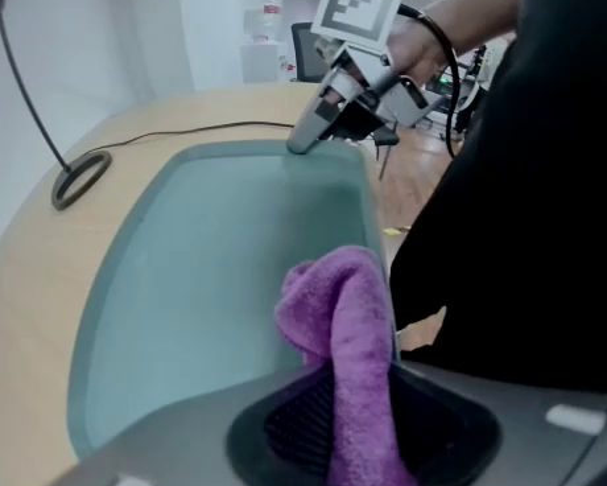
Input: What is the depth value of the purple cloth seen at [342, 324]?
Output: 10.1 centimetres.
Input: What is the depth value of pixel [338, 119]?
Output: 20.7 centimetres.
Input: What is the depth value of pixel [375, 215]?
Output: 16.1 centimetres.
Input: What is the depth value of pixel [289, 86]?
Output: 44.3 centimetres.
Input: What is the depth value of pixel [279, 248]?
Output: 16.0 centimetres.
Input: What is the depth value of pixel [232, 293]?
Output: 13.9 centimetres.
